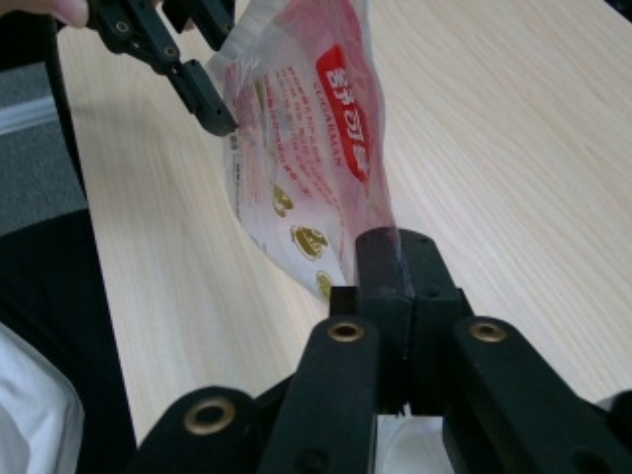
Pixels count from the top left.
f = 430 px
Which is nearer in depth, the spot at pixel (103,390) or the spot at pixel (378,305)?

spot at pixel (378,305)

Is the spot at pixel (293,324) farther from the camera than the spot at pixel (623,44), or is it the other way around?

spot at pixel (623,44)

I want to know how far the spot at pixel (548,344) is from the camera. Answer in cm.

29.5

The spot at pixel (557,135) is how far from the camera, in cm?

38.6

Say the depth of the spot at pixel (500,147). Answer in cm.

38.2

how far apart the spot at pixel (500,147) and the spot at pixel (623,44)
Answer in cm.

22.0

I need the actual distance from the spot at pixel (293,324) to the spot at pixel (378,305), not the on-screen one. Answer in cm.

24.4

